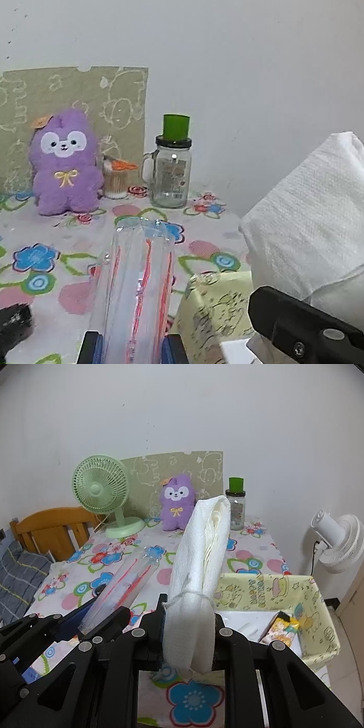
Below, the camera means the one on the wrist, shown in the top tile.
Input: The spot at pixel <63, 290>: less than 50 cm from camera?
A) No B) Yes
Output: B
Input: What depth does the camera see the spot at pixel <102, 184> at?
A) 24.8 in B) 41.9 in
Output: A
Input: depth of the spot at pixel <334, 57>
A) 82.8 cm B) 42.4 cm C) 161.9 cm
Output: A
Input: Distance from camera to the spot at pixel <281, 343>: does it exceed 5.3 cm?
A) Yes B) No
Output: A
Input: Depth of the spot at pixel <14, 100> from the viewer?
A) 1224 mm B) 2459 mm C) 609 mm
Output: C
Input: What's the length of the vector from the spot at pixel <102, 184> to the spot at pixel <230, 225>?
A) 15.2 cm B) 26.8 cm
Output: B
